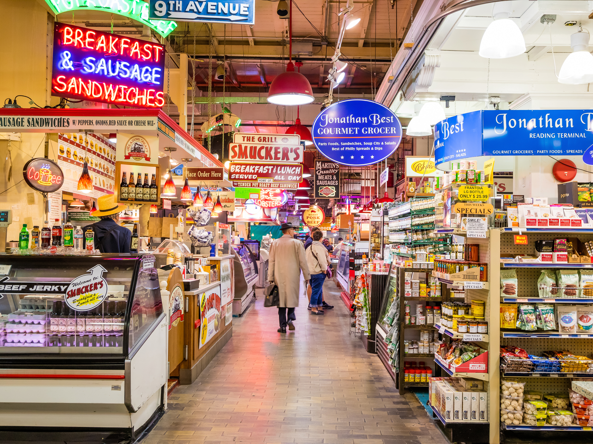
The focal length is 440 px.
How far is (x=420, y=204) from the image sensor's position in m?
6.36

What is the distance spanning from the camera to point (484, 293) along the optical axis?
4119 millimetres

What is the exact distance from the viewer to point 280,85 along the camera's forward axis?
566 cm

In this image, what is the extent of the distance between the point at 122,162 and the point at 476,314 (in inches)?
177

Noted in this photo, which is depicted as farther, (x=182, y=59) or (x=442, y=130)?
(x=182, y=59)

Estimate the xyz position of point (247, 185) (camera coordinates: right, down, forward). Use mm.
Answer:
(-1036, -785, 9326)

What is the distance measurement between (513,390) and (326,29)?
788 centimetres

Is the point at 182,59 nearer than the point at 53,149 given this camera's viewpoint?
No

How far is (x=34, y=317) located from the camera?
383cm

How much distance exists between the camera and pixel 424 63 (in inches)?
236

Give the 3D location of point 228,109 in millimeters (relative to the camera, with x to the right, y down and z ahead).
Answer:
(-1759, -2916, 11382)

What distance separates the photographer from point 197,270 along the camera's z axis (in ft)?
20.8

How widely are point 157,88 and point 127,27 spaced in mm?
3932

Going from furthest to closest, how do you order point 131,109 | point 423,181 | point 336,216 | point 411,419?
1. point 336,216
2. point 423,181
3. point 131,109
4. point 411,419

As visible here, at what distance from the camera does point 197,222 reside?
7643mm

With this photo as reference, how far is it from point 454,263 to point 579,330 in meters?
1.23

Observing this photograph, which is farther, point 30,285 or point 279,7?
point 279,7

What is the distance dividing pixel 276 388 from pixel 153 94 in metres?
4.04

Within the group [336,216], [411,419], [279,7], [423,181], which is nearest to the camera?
[411,419]

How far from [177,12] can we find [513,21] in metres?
3.85

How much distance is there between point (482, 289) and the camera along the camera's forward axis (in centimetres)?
409

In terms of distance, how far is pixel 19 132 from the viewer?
585 centimetres

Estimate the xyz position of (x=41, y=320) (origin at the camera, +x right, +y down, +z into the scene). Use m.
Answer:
(-2.20, 0.85, 3.81)
